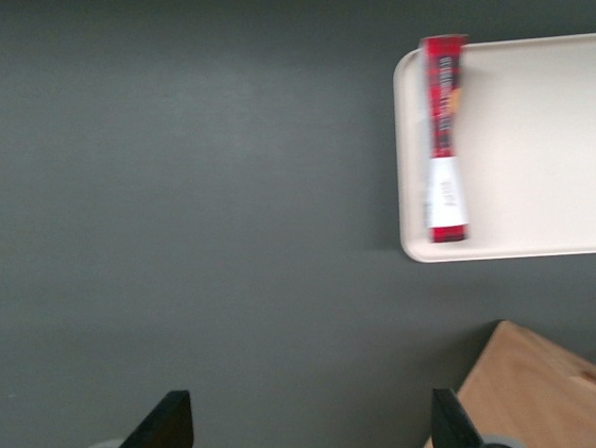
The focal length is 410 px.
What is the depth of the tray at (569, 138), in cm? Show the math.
True span ≈ 26.7 cm
Opposite edges: (533, 40), (544, 256)
Apparent span = √((544 − 533)² + (256 − 40)²) = 216 px
Depth = focal length × true span / apparent span = 410 × 26.7 / 216 = 50.7 cm
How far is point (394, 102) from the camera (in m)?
0.519
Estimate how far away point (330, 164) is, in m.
0.538
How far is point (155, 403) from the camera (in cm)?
62.1
